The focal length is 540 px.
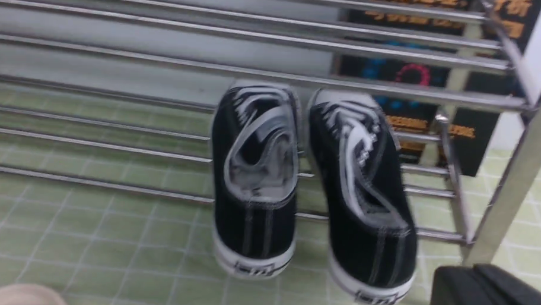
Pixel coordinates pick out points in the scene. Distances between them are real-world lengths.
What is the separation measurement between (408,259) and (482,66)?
0.19 m

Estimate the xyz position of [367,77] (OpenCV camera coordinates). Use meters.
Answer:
(0.113, -0.087, 0.640)

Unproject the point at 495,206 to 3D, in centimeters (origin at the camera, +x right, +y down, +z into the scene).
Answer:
(17.7, 4.3, 43.4)

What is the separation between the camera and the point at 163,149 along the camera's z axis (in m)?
0.69

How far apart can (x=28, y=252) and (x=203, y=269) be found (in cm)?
17.9

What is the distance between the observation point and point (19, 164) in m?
0.64

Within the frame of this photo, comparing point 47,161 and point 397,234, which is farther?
point 47,161

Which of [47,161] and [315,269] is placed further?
[47,161]

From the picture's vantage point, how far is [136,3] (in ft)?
1.79

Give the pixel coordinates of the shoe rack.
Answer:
[101, 51]

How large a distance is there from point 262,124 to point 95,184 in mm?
248

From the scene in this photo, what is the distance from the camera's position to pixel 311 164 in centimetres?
54.6

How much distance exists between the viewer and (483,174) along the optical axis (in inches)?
27.01

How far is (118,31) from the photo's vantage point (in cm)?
70.2

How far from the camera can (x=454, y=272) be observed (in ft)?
0.37

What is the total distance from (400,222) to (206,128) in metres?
0.38

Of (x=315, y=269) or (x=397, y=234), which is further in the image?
(x=315, y=269)

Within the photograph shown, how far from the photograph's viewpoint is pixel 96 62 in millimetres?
725
